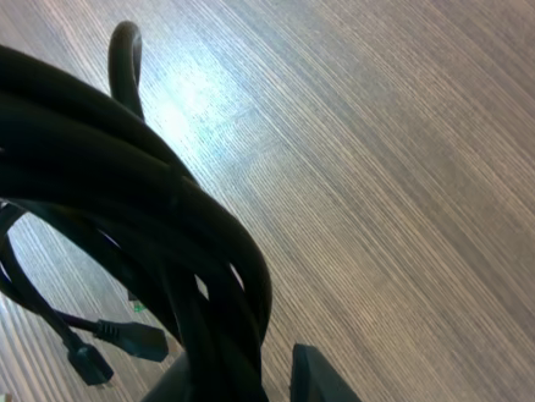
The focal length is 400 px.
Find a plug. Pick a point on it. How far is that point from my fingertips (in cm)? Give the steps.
Where the fingertips would meet: at (253, 364), depth: about 9.5 cm
Plug: at (138, 337), depth: about 24.7 cm
Ahead = object depth - fingertip depth = 24.7 - 9.5 = 15.2 cm
Right of the fingertips: about -7.2 cm
Down from the fingertips: about 3.9 cm
Total distance = sqrt(ahead^2 + right^2 + down^2) = sqrt(15.2^2 + (-7.2)^2 + 3.9^2) = 17.3 cm
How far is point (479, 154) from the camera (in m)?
0.30
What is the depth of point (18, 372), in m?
0.27
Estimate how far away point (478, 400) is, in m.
0.26
